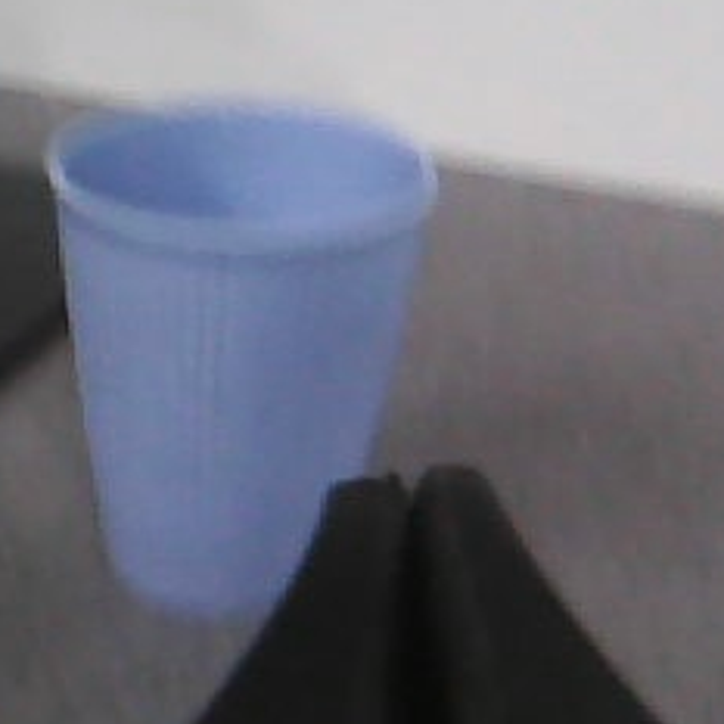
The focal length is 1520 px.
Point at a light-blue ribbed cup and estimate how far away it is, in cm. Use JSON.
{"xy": [231, 268], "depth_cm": 29.4}
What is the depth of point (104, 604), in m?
0.351
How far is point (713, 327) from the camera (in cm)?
50.8
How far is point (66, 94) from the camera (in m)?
0.665
